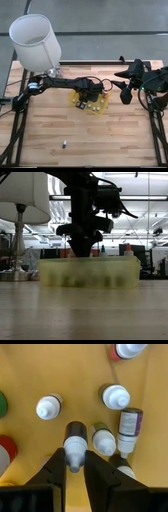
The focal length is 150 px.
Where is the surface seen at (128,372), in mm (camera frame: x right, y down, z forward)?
(39, -50, 143)

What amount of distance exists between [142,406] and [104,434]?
0.06 meters

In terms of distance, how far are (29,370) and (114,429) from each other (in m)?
0.10

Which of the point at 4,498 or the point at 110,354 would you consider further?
the point at 110,354

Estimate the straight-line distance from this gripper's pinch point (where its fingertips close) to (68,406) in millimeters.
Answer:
59

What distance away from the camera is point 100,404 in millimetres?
151

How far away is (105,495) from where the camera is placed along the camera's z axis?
0.07 m

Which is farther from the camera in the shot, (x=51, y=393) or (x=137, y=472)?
(x=137, y=472)

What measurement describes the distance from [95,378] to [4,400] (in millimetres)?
90

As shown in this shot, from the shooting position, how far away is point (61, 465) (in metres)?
0.08

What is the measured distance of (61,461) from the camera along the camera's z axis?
8.1 centimetres

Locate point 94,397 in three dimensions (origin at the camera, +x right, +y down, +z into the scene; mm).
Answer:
(9, -29, 149)

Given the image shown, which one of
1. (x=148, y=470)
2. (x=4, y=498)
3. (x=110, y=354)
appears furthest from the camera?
(x=148, y=470)

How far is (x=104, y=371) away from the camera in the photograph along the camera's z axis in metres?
0.14

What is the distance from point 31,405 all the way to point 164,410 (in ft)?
0.42

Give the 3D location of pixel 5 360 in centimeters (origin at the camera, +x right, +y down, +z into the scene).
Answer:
(-7.4, -6.4, 13.4)

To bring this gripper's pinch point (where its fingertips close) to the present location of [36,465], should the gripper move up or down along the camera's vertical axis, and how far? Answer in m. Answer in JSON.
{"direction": "down", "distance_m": 0.024}

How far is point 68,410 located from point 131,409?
5.9 cm

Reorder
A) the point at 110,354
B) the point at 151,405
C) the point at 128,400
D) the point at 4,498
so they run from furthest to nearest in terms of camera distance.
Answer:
the point at 151,405 > the point at 110,354 > the point at 128,400 > the point at 4,498

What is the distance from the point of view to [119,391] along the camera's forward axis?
106 millimetres

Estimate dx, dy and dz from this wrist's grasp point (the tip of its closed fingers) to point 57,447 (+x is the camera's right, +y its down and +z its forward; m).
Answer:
(-0.024, 0.001, 0.054)

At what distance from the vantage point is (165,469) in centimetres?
17.8

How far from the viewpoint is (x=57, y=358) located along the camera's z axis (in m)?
0.14

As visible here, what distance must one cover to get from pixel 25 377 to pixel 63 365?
1.50 inches

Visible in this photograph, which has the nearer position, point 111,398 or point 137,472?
point 111,398

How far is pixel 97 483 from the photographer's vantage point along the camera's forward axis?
7.7 cm

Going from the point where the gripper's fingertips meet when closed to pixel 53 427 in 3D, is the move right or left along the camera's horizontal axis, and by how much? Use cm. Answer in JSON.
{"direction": "left", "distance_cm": 2.7}
